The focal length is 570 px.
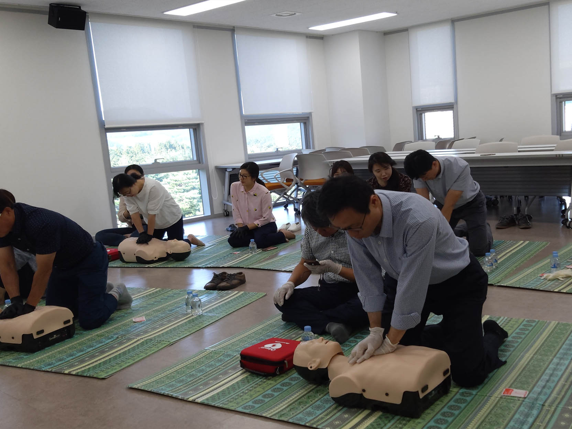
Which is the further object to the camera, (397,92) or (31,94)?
(397,92)

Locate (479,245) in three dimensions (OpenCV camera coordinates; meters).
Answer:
(1.64, 0.26, 4.76)

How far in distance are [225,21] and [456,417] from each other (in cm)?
761

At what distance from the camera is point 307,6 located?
7.83 m

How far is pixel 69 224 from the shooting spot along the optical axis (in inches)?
143

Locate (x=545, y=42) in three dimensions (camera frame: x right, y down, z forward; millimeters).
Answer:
(4003, -2657, 8604)

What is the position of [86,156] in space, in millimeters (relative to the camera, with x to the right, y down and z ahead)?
(-2598, -755, 7565)

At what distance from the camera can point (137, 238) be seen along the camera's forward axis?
5.97m

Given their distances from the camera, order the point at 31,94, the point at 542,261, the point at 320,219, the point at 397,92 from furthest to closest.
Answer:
1. the point at 397,92
2. the point at 31,94
3. the point at 542,261
4. the point at 320,219

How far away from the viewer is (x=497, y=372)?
2.51 m

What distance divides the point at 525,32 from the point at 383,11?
7.61 ft

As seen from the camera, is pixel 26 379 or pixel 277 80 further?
pixel 277 80

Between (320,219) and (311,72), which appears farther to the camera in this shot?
(311,72)

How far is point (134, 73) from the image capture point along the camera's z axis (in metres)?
7.92

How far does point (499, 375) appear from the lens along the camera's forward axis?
248 centimetres

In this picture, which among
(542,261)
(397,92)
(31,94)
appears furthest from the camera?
(397,92)

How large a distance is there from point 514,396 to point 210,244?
15.0ft

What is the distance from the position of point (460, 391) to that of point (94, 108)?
6506mm

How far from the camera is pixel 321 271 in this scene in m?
3.13

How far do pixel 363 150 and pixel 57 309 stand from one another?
621 cm

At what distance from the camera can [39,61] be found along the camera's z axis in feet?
23.2

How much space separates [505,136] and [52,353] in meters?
7.96

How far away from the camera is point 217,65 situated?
889cm
